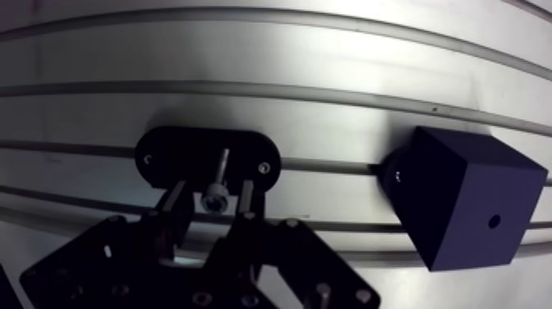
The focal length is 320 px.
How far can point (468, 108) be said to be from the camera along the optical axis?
0.657 feet

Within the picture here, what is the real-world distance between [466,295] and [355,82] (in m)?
0.25

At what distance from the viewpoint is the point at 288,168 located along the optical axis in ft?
0.74

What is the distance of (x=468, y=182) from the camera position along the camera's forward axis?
148 millimetres

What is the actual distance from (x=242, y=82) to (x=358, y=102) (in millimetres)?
80

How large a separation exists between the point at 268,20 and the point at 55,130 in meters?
0.19

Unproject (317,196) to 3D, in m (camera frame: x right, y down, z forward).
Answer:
(0.033, 0.025, 0.230)

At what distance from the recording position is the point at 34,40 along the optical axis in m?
0.18

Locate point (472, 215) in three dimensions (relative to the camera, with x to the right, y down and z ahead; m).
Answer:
(0.117, 0.031, 0.155)

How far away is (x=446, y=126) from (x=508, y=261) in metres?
0.11

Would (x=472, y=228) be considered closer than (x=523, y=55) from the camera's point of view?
Yes

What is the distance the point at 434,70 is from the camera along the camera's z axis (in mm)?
192

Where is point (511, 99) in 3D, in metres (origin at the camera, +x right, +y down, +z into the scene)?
(0.192, -0.052, 0.196)

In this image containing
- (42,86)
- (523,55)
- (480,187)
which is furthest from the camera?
(42,86)

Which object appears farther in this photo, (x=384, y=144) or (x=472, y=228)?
(x=384, y=144)

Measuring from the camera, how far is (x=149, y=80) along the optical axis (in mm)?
203

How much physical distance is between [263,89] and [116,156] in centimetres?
12.3

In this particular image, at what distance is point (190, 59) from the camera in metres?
0.19

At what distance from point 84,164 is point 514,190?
1.017 ft

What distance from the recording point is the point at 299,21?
0.621ft

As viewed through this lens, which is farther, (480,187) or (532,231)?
(532,231)

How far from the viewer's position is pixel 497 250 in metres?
0.17

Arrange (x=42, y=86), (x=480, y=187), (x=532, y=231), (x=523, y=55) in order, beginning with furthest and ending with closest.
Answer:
(x=532, y=231), (x=42, y=86), (x=523, y=55), (x=480, y=187)
